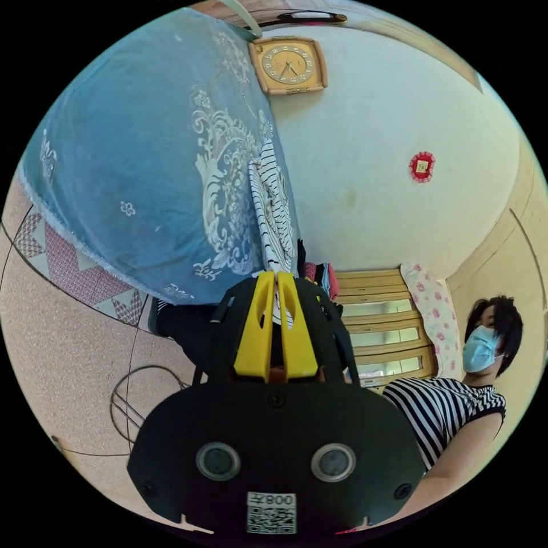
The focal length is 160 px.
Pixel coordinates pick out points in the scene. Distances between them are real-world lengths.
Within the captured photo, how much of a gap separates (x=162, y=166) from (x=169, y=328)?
52.0 centimetres

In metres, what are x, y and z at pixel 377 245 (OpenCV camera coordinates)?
(1.228, -0.379, 1.665)

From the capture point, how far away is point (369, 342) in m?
1.693

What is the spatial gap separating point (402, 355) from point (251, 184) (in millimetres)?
2305

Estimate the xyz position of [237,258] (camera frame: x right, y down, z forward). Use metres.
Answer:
(-0.073, -0.037, 0.302)

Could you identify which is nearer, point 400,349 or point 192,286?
point 192,286

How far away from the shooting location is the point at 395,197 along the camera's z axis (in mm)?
1080

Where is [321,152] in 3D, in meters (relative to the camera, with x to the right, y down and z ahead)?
(0.325, -0.874, 0.886)

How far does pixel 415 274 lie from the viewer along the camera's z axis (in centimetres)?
177.8

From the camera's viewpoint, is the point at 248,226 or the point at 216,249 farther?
the point at 248,226

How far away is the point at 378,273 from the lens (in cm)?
201.7

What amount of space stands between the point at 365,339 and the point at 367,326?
168 mm

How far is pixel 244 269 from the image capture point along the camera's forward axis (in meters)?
0.330

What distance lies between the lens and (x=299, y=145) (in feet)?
2.832

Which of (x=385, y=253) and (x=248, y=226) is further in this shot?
(x=385, y=253)

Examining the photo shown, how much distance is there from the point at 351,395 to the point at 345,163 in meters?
1.343

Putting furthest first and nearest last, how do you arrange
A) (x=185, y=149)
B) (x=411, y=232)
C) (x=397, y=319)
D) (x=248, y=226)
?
(x=397, y=319) → (x=411, y=232) → (x=248, y=226) → (x=185, y=149)

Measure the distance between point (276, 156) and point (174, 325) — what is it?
90.9 centimetres

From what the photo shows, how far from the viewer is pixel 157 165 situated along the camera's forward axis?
121mm

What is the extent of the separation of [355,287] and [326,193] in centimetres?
135.7

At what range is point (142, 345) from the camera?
0.518 m

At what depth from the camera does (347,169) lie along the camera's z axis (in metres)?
0.974

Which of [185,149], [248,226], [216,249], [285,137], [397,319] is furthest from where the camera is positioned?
[397,319]
